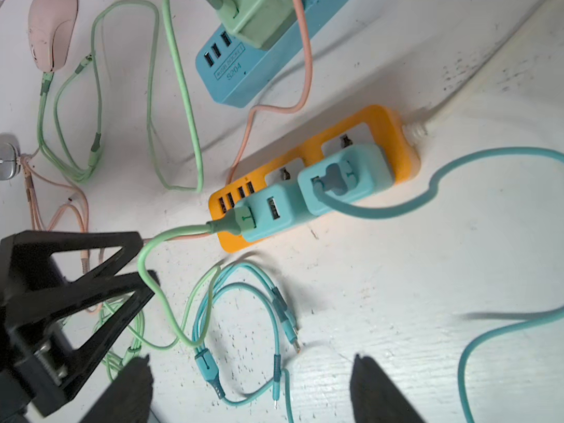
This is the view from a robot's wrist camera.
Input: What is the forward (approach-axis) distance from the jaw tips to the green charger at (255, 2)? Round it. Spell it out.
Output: Seventeen centimetres
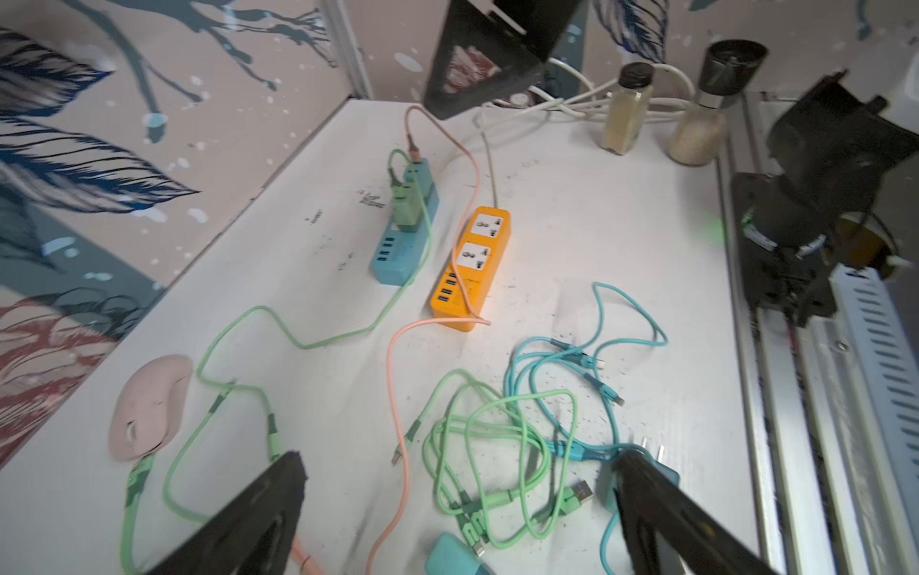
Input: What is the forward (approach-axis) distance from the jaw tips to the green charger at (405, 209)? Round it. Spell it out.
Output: Thirty-two centimetres
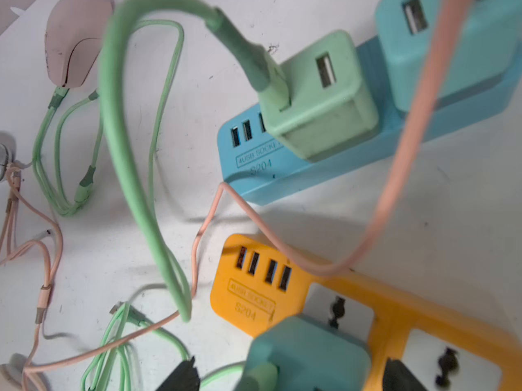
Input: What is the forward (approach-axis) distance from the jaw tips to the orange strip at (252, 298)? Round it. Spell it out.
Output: Six centimetres
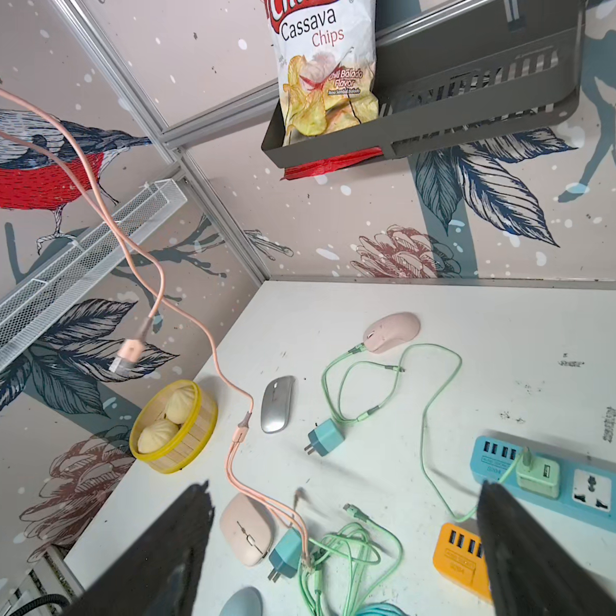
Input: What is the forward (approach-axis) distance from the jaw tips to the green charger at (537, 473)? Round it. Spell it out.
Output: Nineteen centimetres
